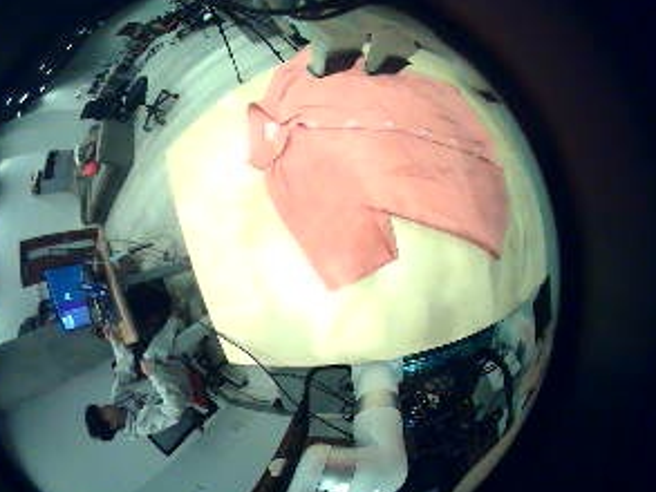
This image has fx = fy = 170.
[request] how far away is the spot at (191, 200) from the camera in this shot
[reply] About 36 centimetres.
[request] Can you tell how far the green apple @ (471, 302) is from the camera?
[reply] Can't see any green apple.
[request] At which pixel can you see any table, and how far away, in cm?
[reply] (392, 305), 34 centimetres
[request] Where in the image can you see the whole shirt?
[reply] (381, 159)
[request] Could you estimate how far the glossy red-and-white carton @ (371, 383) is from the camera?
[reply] Not visible.
